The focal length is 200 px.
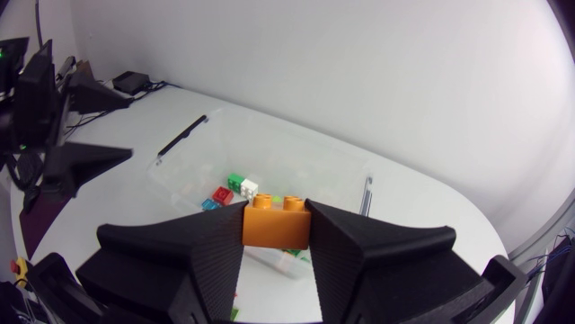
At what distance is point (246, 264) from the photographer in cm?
32.2

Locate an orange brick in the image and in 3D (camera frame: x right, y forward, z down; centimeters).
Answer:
(277,224), at (-0.1, 8.9, 3.3)

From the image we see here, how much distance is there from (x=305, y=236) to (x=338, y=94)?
1.611 ft

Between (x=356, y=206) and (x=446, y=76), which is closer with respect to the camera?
(x=356, y=206)

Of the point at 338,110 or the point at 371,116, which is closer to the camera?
the point at 371,116

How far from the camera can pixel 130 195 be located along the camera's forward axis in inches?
15.31

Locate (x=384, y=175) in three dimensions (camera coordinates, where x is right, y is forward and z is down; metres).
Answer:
(0.281, 0.496, 0.065)

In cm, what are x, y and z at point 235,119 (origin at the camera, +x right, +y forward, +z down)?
(-7.5, 34.4, -5.6)

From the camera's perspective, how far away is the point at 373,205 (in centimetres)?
42.7

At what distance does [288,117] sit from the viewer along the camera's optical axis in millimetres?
641

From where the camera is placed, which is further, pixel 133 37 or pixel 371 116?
pixel 133 37

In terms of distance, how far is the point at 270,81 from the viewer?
1.923ft

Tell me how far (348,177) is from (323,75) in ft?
1.01

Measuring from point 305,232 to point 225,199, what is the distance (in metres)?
0.33

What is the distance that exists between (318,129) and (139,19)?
3.063 ft

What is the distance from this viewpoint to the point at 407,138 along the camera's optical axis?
0.49 m

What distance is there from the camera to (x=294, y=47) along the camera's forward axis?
19.12 inches

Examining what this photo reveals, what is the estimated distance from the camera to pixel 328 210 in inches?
3.16
